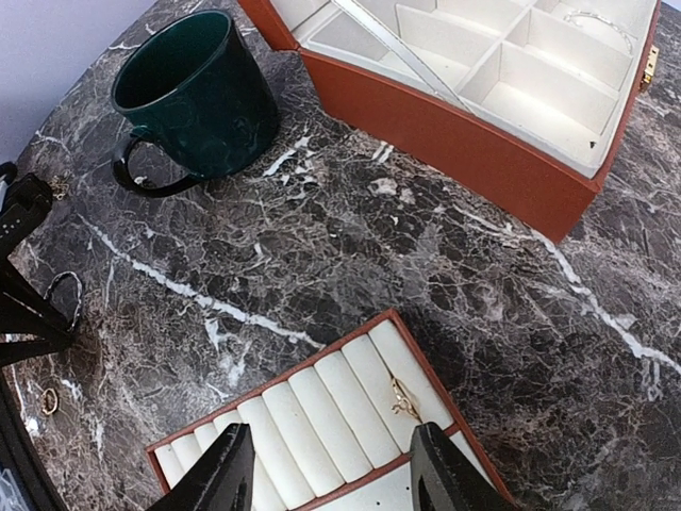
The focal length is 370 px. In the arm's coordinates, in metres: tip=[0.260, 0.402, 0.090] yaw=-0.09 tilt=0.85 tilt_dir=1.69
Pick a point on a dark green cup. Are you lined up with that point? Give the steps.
Dark green cup: pixel (193, 91)
Where the gripper would land, going straight down: (363, 425)
Offset right in the image ≈ -0.073 m
Offset up in the image ≈ 0.153 m
Image right, in the arm's axes = (cos(yaw), sin(yaw)) = (cos(-0.09), sin(-0.09)) = (0.996, -0.090)
Image up, in the arm's axes = (-sin(yaw), cos(yaw)) = (0.090, 0.996)
Move = offset right * image right + offset up * image up = -0.073 * (0.996, -0.090) + 0.153 * (0.090, 0.996) = (-0.059, 0.159) m
Goal = tip + move = (0.260, 0.402) + (-0.059, 0.159) = (0.201, 0.561) m
Distance to move = sqrt((-0.059)^2 + 0.159^2) = 0.170 m
Lined up (within 0.02 m)? 0.170 >= 0.02, so no
